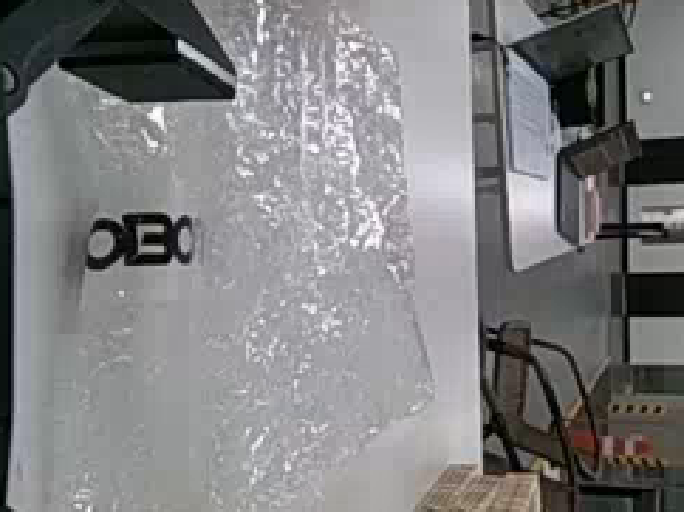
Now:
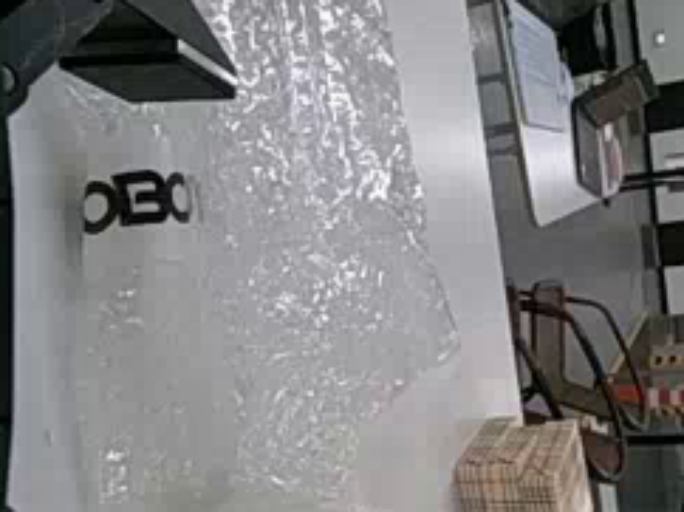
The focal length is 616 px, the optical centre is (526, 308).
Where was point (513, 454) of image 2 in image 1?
[472, 505]
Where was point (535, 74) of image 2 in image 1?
[526, 123]
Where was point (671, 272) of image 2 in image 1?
[636, 322]
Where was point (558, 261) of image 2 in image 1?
[529, 305]
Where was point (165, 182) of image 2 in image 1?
[173, 225]
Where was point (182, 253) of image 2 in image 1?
[180, 295]
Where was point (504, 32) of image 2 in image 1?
[501, 80]
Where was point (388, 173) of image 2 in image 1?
[384, 223]
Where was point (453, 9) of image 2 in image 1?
[458, 62]
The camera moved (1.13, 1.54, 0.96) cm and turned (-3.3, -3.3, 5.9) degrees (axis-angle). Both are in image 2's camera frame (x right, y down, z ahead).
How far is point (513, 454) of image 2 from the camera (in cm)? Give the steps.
In image 1: (472, 505)
Lens distortion: small
Without the rotation = (472, 505) rotated by (3.3, 3.3, -5.9) degrees = (526, 469)
Disparity in y = 469 - 454 = 15 px
Pixels from centre = 469 - 308 = 161 px
Depth = (focal length × move down - pixels from centre × move ahead) / disparity = (616 × 1.54 - 161 × 0.96) / 15 = (948.64 - 154.56) / 15 = 794.08 / 15 = 52.9 cm
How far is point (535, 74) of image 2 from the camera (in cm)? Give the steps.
In image 1: (526, 123)
Lens distortion: small
Without the rotation = (526, 123) rotated by (3.3, 3.3, -5.9) degrees = (541, 83)
Disparity in y = 83 - 74 = 9 px, too small to triangulate
Depth by eye ≈ 129.7 cm
